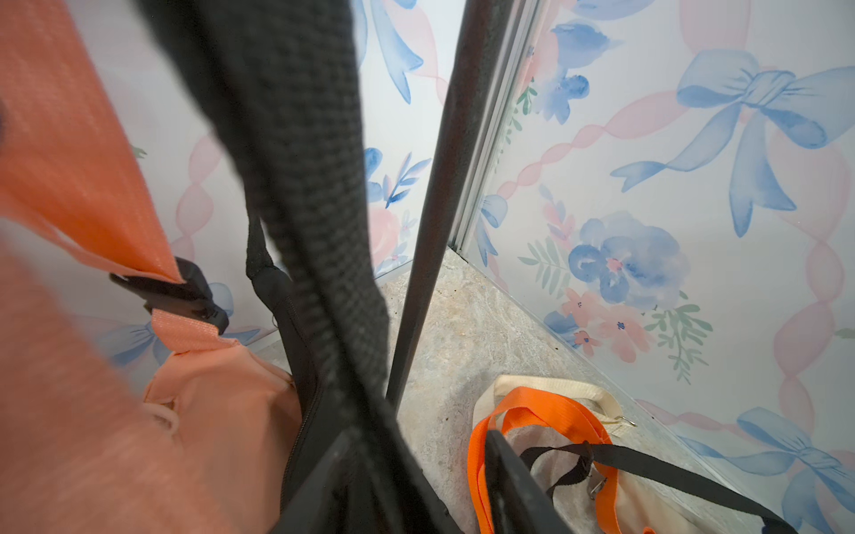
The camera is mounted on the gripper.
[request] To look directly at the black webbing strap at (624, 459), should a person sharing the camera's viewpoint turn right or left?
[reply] right
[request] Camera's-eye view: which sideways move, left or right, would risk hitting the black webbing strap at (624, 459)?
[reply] right
